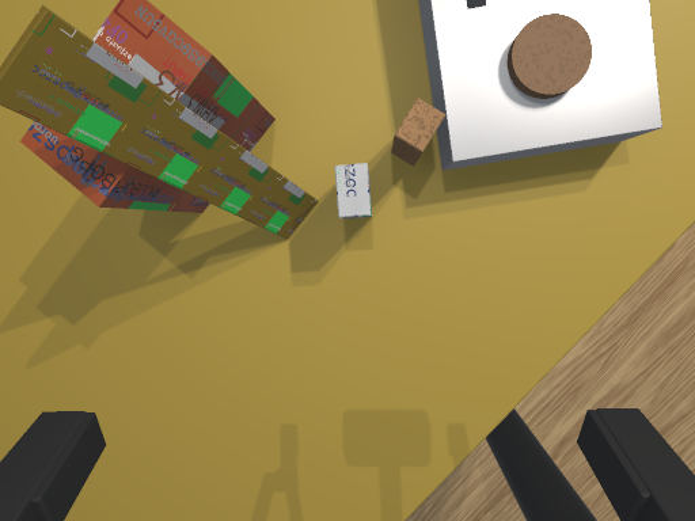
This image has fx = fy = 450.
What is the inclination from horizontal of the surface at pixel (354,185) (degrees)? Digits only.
0
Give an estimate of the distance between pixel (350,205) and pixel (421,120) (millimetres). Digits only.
69
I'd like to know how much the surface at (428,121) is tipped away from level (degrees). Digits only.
0
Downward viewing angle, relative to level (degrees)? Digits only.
84
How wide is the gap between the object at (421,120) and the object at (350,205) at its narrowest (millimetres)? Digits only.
24
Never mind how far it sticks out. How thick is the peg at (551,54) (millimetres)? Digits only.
50
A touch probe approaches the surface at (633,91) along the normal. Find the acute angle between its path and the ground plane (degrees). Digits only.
90
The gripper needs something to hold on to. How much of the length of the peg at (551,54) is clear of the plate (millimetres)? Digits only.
11
